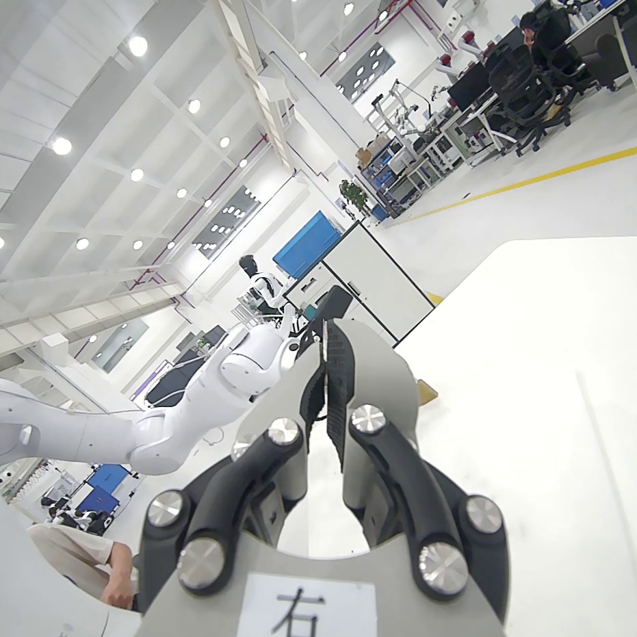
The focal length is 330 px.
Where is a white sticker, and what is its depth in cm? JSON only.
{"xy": [289, 618], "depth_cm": 5.1}
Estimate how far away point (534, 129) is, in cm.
329.1
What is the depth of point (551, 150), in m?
2.86
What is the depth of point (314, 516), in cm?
50.5
